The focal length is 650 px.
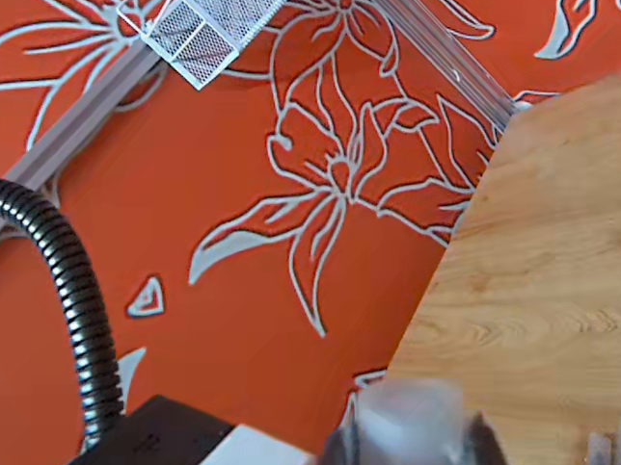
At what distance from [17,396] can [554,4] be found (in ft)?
2.25

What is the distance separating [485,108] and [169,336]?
1.691 feet

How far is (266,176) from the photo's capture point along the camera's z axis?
797 mm

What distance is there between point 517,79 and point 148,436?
832 mm

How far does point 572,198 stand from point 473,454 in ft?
2.07

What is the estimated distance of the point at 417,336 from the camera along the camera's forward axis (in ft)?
2.51

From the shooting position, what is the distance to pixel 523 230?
70.6cm

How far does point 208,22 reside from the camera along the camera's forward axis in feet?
2.03

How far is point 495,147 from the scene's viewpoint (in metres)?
0.94

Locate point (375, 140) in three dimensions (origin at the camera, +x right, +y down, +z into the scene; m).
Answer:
(0.090, -0.119, 0.863)

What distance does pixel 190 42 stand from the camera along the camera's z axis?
2.231ft

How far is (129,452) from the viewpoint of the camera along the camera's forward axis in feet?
0.50

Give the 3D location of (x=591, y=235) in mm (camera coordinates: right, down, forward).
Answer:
(268, 2, 596)

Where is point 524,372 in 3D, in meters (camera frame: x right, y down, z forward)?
(0.188, 0.110, 0.573)

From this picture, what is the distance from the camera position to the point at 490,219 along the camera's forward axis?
30.70 inches

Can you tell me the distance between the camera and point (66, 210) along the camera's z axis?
71.0 centimetres
